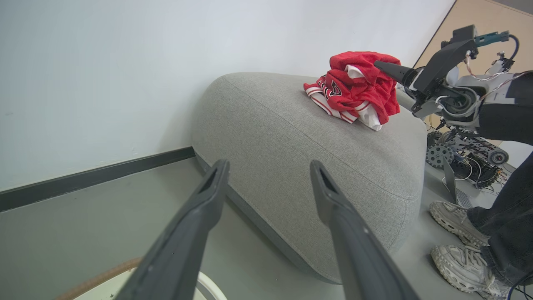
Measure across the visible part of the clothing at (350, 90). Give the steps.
True size ≈ 19.9 cm
Edges: (304, 89), (395, 91)
Apparent size = √((395 - 304)² + (91 - 89)²) = 91 px
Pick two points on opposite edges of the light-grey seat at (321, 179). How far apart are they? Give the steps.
True size ≈ 54.6 cm
Edges: (190, 136), (419, 212)
Apparent size = √((419 - 190)² + (212 - 136)²) = 241 px
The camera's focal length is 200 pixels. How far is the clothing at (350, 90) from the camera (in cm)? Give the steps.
Depth = focal length · true size / apparent size = 200 · 19.9 / 91 = 43.7 cm
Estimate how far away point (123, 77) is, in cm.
40.2
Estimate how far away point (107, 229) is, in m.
0.41
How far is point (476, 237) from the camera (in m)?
0.79
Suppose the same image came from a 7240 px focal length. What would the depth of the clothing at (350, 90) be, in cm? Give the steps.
Depth = focal length · true size / apparent size = 7240 · 19.9 / 91 = 1583.3 cm
